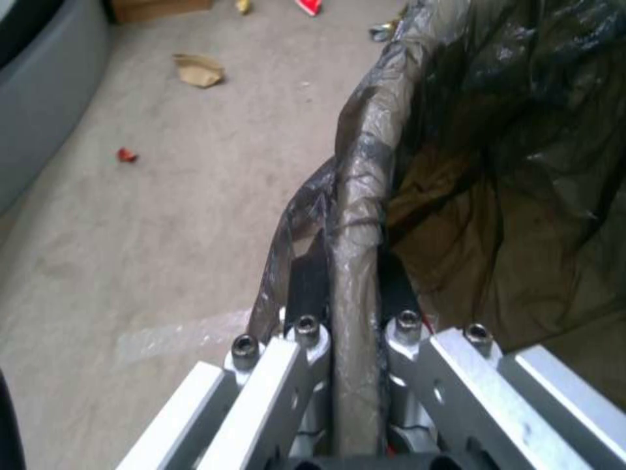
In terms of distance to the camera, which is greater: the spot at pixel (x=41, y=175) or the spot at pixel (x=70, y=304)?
The spot at pixel (x=41, y=175), I'd say.
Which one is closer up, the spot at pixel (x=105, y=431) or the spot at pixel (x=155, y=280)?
Should be the spot at pixel (x=105, y=431).
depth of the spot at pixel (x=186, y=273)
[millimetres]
Maybe 673 mm.
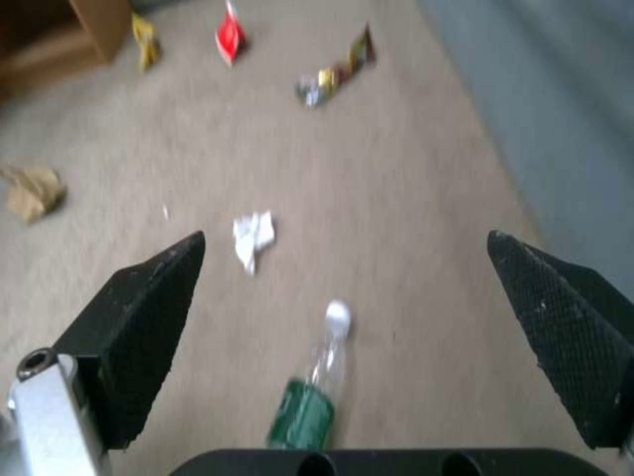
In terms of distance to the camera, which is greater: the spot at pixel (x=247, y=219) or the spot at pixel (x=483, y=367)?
The spot at pixel (x=247, y=219), I'd say.
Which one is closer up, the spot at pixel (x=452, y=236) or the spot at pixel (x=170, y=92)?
Should be the spot at pixel (x=452, y=236).
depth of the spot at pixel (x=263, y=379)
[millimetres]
Maybe 378 mm.
